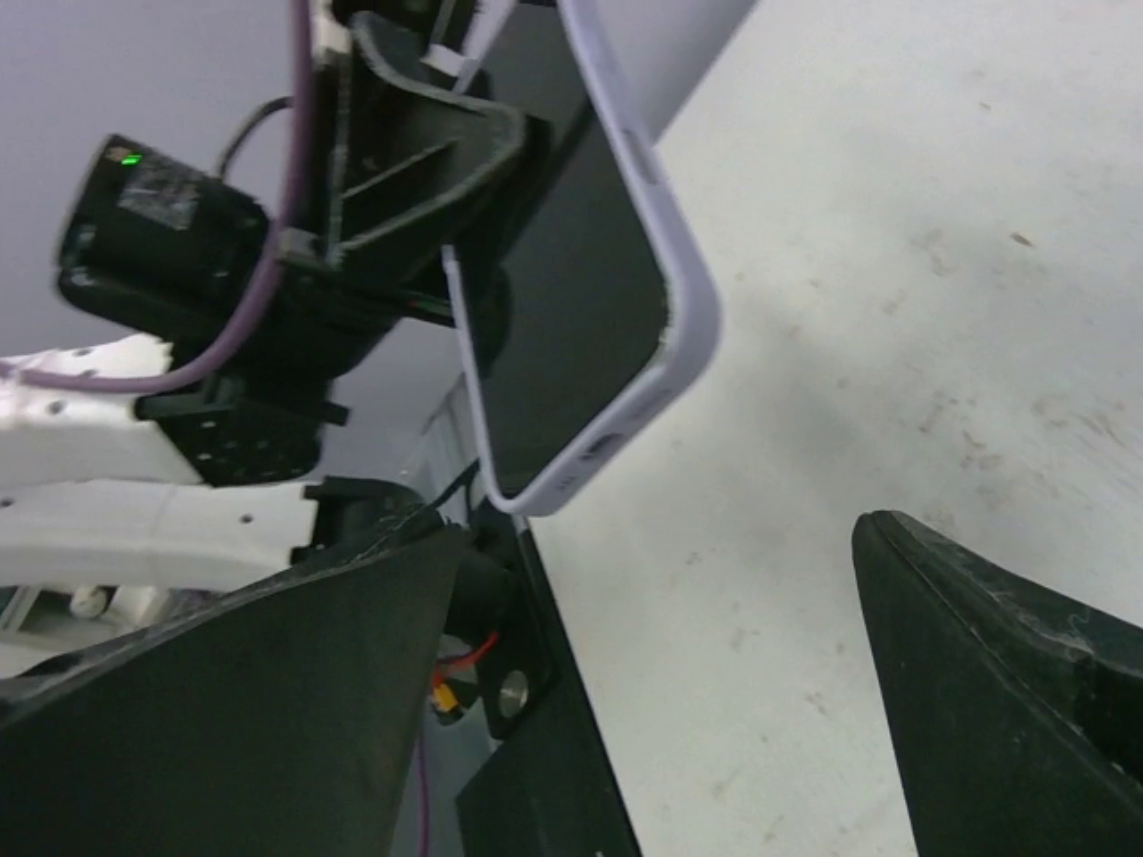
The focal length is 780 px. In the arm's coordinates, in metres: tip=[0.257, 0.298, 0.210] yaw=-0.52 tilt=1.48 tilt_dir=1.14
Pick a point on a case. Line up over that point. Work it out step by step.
Case: pixel (604, 304)
Spot straight below the gripper: (1084, 702)
Error right in the picture ≈ 0.003 m
Error up in the picture ≈ 0.043 m
Picture right, in the arm's axes = (cos(yaw), sin(yaw)) = (cos(-0.52), sin(-0.52)) = (0.868, -0.497)
Picture up, in the arm's axes = (-sin(yaw), cos(yaw)) = (0.497, 0.868)
Move = error right × picture right + error up × picture up = 0.003 × (0.868, -0.497) + 0.043 × (0.497, 0.868) = (0.024, 0.036) m
Target = tip + move = (0.257, 0.298) + (0.024, 0.036) = (0.281, 0.334) m
Distance to move = √(0.024² + 0.036²) = 0.043 m
Lined up already (within 0.02 m)? 0.043 ≥ 0.02, so no
